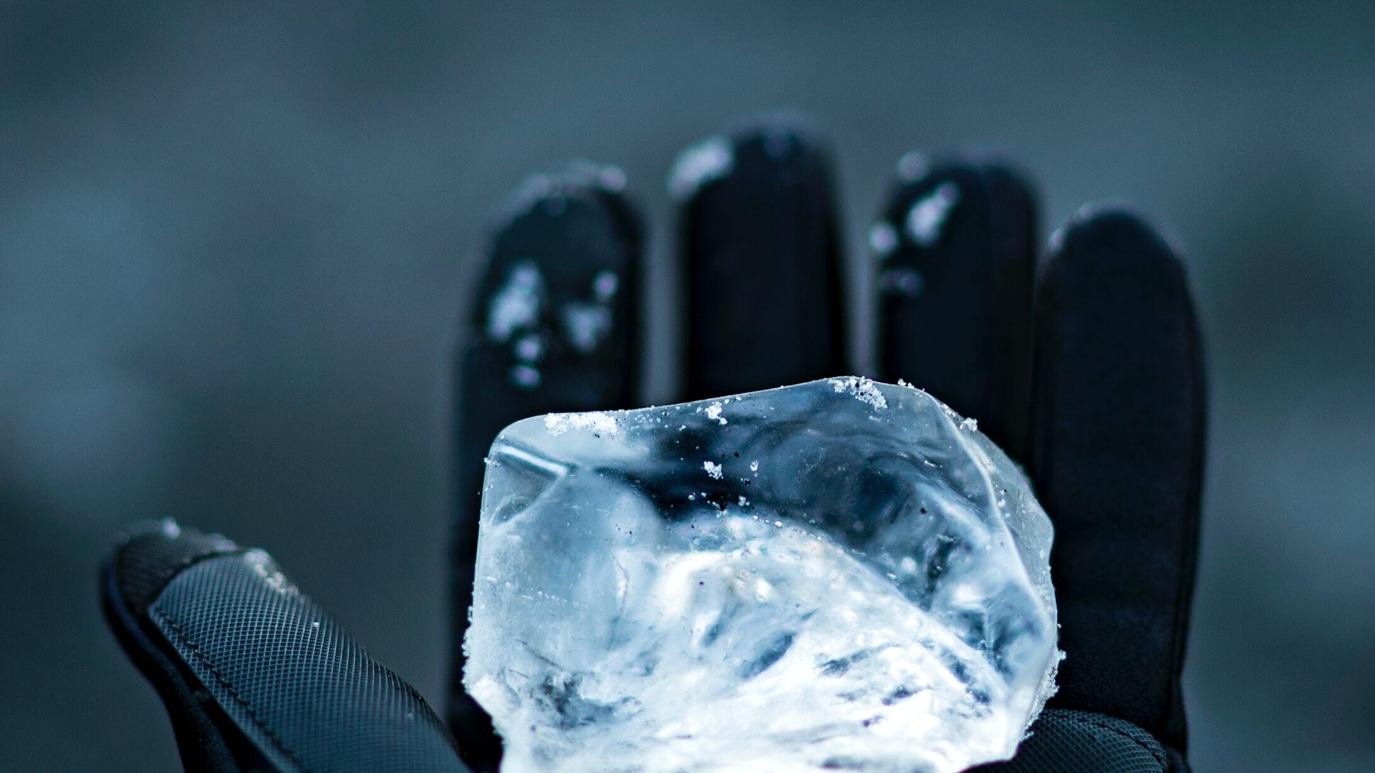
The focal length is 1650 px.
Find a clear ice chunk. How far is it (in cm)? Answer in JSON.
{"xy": [755, 599], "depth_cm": 22.9}
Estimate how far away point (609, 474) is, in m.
0.232
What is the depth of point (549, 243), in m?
0.306
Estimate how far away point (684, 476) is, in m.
0.235
